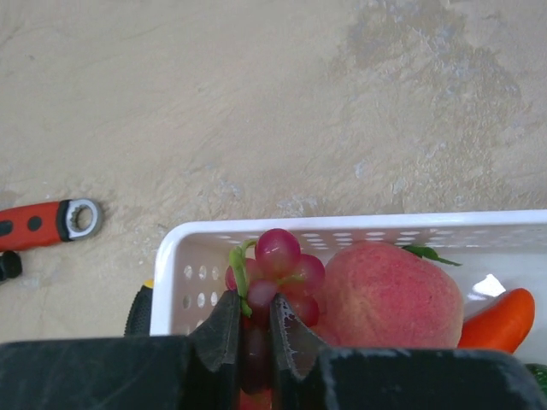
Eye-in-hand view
The depth of the point at (528, 218) is 5.7 in.
The picture puts the point at (4, 113) at a depth of 13.2 in.
The range from the camera to the point at (117, 279) is 10.8 in.
From the camera's viewpoint, the closer of the point at (467, 198) and the point at (55, 202) is the point at (467, 198).
Measured from the camera, the point at (150, 386) is 1.3 in away.
The distance from the camera to the point at (408, 150) comes out to 9.6 in.
A string stretched from the point at (117, 279) to the point at (150, 386) would measure 10.5 in.
